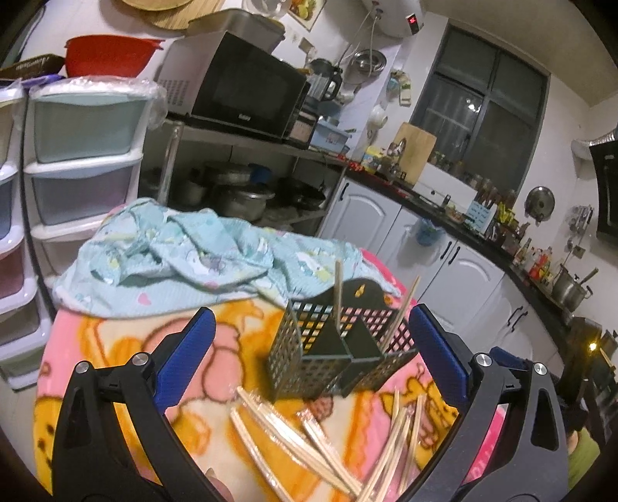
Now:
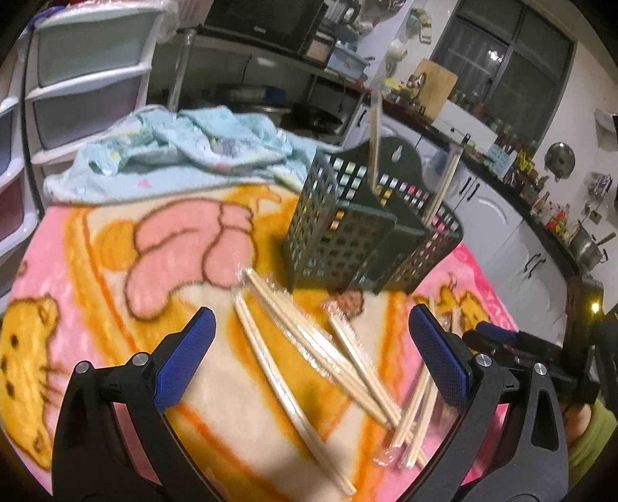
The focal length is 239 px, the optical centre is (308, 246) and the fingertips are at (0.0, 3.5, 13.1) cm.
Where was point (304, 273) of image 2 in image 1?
[284, 390]
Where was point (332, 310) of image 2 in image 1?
[305, 417]
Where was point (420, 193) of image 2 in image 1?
[383, 312]
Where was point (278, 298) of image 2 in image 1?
[263, 410]
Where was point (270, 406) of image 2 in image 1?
[260, 483]
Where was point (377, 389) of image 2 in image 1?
[341, 472]
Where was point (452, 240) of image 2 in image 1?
[409, 355]
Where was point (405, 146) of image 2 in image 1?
[367, 284]
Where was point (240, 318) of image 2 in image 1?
[234, 425]
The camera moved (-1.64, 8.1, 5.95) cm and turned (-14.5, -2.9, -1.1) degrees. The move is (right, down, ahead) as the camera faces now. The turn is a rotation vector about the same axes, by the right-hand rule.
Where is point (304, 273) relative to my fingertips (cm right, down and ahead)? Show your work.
In image 1: (284, 390)
Lens distortion: too large to triangulate
Depth by eye ≈ 22.3 cm
Right of the camera = (x − centre x) × depth / focal length = (304 − 308) × 22.3 / 239 = -0.4 cm
Down from the camera = (y − centre y) × depth / focal length = (273 − 246) × 22.3 / 239 = 2.5 cm
Offset = (right, down, depth) − fingertips = (-0.4, 2.5, 22.3) − (0.0, 3.5, 13.1) = (-0.4, -1.0, 9.2) cm
Would closing now pinch that exact spot? no
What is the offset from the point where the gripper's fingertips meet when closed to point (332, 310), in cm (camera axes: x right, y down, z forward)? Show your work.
In image 1: (305, 417)
Lens distortion: too large to triangulate
Depth by eye ≈ 22.3 cm
Right of the camera ≈ 2.3 cm
Down from the camera ≈ 6.2 cm
Offset = (right, down, depth) − fingertips = (2.3, 6.2, 22.3) − (0.0, 3.5, 13.1) = (2.3, 2.7, 9.2) cm
Would closing now pinch that exact spot? no
